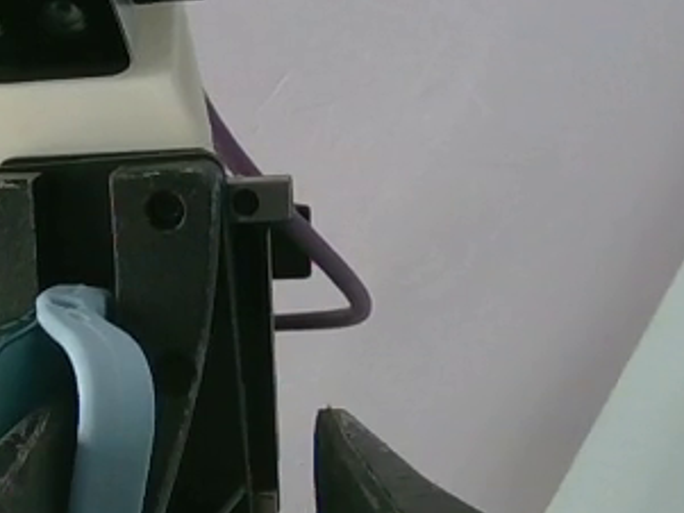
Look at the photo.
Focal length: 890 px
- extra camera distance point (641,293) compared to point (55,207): 57.9 cm
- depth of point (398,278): 73.2 cm
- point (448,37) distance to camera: 74.5 cm
